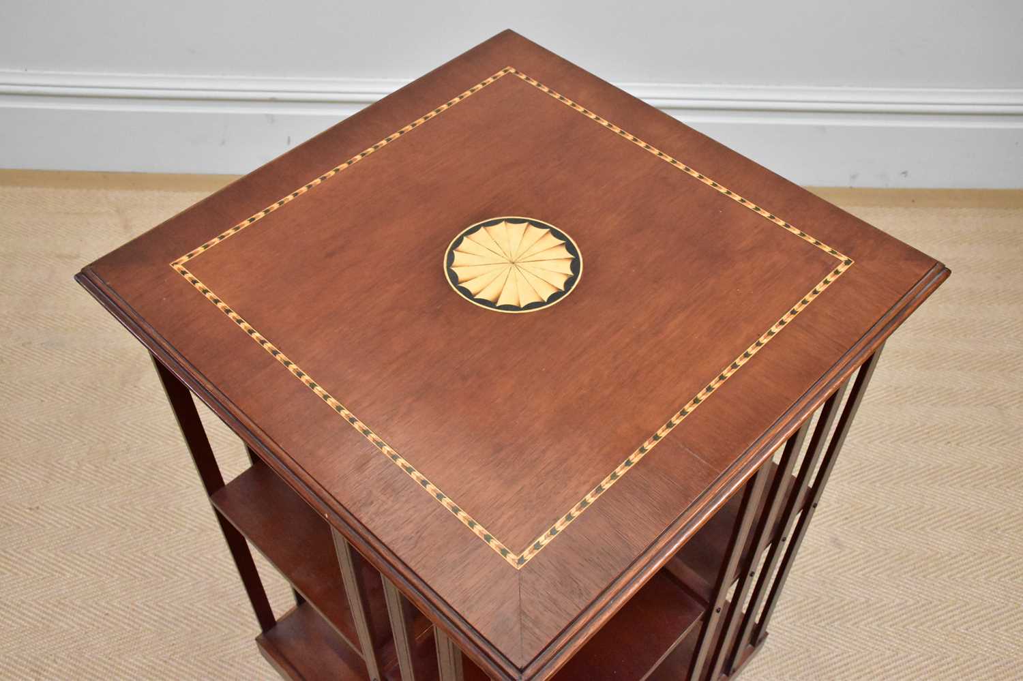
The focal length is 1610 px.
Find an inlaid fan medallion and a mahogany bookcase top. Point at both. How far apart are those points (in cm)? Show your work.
Inlaid fan medallion: at (513, 264), depth ≈ 130.7 cm
Mahogany bookcase top: at (515, 331), depth ≈ 126.2 cm
Difference in the image plane ≈ 5.5 cm
Depth difference = 130.7 − 126.2 = 4.5 cm
Distance = √(difference in the image plane² + depth difference²) = √(5.5² + 4.5²) = 7.1 cm
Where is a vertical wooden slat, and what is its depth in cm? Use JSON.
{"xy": [818, 487], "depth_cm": 145.7}
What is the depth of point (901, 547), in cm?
177.9
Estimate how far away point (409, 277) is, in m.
1.295
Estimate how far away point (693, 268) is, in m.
1.306
